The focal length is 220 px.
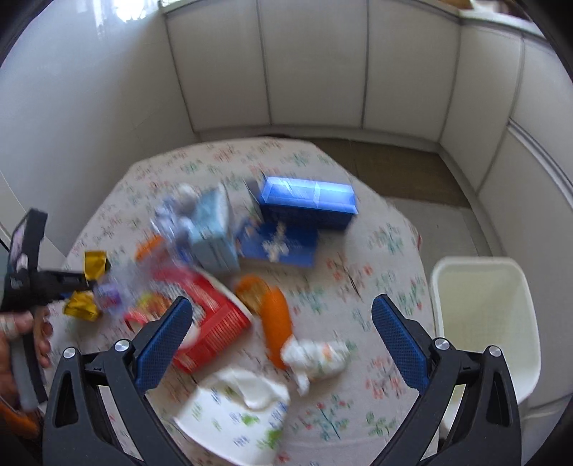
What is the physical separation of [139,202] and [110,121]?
0.420 m

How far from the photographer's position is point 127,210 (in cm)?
33.5

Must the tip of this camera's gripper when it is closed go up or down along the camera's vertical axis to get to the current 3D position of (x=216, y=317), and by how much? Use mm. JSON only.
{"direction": "down", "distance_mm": 35}

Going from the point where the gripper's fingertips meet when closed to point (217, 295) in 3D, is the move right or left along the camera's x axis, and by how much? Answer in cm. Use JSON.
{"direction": "left", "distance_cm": 6.1}

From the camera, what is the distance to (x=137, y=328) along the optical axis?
6.58 inches

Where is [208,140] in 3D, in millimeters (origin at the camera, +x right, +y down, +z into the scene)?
(-377, -496, 1012)

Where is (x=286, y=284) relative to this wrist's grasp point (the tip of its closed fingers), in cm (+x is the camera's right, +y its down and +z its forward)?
(0.3, 1.4, 10.8)

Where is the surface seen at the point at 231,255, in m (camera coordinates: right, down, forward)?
(-0.048, 0.017, 0.204)

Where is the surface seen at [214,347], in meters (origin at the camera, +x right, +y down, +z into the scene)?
(-0.062, 0.101, 0.179)

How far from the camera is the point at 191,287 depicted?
7.49 inches

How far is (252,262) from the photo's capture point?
0.250 meters

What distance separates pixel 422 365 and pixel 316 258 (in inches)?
7.86

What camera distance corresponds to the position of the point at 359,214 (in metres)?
0.289

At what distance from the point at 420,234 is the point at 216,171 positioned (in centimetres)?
58.3

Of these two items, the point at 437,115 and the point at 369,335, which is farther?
the point at 437,115

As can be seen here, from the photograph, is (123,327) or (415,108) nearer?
(123,327)

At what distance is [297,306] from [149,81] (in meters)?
0.901

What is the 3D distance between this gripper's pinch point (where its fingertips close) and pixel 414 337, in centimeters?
7.9

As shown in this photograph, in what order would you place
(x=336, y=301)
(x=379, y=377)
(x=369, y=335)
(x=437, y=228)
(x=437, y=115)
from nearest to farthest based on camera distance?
(x=379, y=377) < (x=369, y=335) < (x=336, y=301) < (x=437, y=228) < (x=437, y=115)

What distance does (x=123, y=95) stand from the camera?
473 millimetres

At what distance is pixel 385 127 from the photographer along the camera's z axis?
2.635ft

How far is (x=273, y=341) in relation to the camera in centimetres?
18.3

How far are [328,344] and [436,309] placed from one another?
0.423 feet

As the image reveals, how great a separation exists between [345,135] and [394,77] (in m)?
0.362

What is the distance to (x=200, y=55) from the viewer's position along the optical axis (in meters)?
0.629

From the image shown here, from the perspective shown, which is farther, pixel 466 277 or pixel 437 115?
pixel 437 115

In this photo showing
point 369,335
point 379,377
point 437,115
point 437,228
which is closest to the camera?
point 379,377
